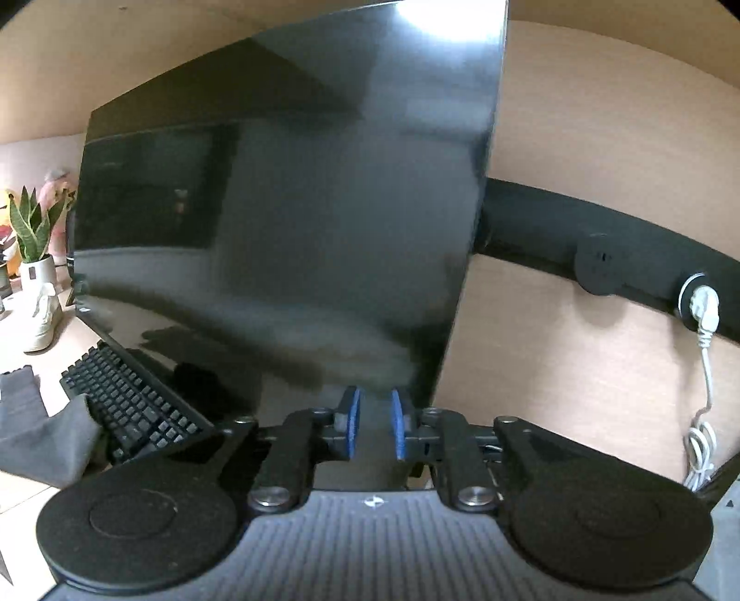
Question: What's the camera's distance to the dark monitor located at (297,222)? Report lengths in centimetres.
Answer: 23.3cm

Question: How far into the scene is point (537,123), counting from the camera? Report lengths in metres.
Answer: 0.291m

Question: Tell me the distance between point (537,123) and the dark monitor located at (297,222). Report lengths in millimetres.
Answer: 262mm

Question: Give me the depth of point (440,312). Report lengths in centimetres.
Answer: 20.0cm

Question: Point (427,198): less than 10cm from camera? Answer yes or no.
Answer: no

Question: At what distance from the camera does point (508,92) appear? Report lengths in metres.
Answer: 0.295m

